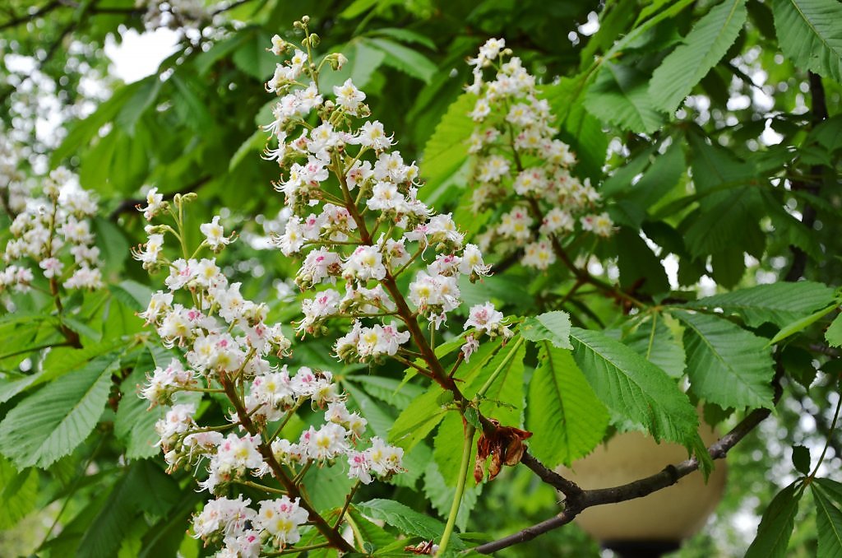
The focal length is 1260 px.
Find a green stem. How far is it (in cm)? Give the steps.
Pixel: (73, 490)
Endpoints: (39, 548), (104, 436)
Apparent size = sqrt((104 - 39)^2 + (548 - 436)^2) = 129 px
Actual size ≈ 10.0 cm
Distance = focal length * actual size / apparent size = 1260 * 10.0 / 129 = 97.7 cm
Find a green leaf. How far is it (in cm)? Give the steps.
Pixel: (770, 303)
Endpoints: (687, 306), (833, 298)
Apparent size = sqrt((833 - 687)^2 + (306 - 298)^2) = 146 px
Actual size ≈ 10.0 cm
Distance = focal length * actual size / apparent size = 1260 * 10.0 / 146 = 86.3 cm
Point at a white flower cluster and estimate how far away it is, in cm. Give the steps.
Pixel: (357, 214)
Endpoints: (279, 37), (408, 341)
Apparent size = sqrt((408 - 279)^2 + (341 - 37)^2) = 330 px
Actual size ≈ 17.6 cm
Distance = focal length * actual size / apparent size = 1260 * 17.6 / 330 = 67.2 cm
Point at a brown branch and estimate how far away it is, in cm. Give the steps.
Pixel: (617, 492)
Endpoints: (475, 548), (770, 411)
Apparent size = sqrt((770 - 475)^2 + (548 - 411)^2) = 325 px
Actual size ≈ 18.8 cm
Distance = focal length * actual size / apparent size = 1260 * 18.8 / 325 = 72.9 cm
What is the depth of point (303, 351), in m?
0.997
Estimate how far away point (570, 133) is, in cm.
101.3
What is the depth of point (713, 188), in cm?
99.3
